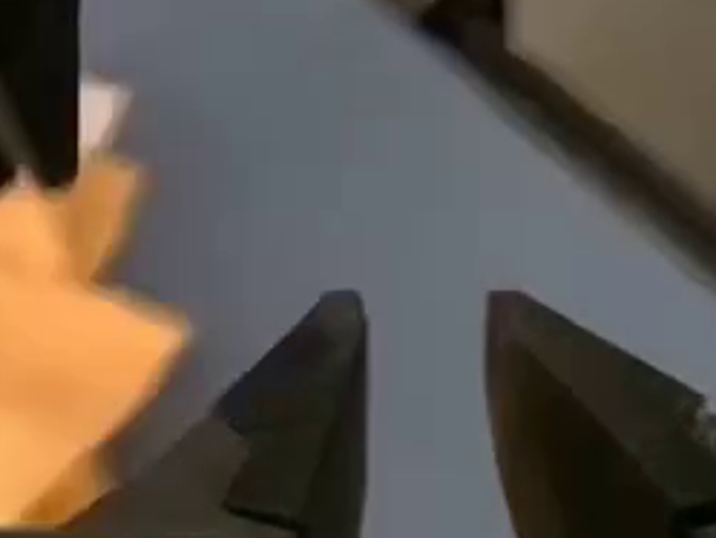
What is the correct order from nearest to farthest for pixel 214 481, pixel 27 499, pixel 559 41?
pixel 214 481, pixel 27 499, pixel 559 41

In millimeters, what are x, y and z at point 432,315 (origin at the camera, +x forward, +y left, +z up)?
(244, -19, -11)

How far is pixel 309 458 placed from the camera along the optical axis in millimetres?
68

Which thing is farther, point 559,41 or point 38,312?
point 559,41

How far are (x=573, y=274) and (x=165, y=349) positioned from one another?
10.7 cm

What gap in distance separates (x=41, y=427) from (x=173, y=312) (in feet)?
0.152

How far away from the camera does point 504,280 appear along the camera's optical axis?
243mm

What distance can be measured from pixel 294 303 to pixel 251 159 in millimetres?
49

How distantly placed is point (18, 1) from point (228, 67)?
9.5 cm

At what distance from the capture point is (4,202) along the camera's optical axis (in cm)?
27.2

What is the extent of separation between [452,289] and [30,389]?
0.112 m

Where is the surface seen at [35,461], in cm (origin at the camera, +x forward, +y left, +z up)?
(23.0, 7.8, -4.6)

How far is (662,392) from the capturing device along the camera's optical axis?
0.079 m

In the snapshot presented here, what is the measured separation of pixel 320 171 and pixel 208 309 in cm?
5.1

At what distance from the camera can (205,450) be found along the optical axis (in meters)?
0.070

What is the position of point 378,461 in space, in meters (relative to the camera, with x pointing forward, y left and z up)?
(0.232, -0.005, -0.046)

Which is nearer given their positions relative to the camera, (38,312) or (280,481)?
(280,481)

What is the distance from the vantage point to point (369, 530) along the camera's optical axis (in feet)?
0.742

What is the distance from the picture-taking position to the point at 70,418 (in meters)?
0.237

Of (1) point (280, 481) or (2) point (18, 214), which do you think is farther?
(2) point (18, 214)

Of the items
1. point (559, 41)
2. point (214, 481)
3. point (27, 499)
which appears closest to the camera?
point (214, 481)

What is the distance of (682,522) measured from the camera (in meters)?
0.065

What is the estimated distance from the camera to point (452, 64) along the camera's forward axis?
0.273m
